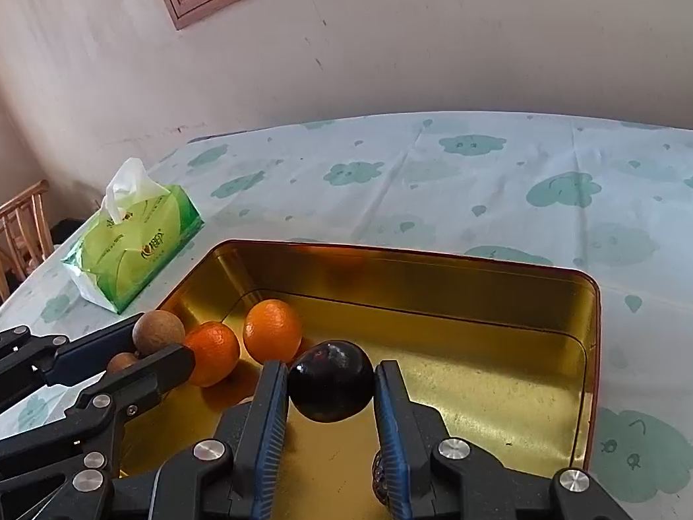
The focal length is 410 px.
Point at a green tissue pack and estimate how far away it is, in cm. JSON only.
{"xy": [136, 243], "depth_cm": 34.5}
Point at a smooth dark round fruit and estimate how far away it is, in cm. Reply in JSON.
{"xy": [331, 380], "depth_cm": 11.2}
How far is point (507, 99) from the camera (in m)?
0.50
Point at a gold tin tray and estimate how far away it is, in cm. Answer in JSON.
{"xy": [465, 323], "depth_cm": 21.9}
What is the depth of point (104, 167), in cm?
146.6
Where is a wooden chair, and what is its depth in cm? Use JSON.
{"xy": [17, 230], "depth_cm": 103.8}
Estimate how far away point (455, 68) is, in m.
0.51
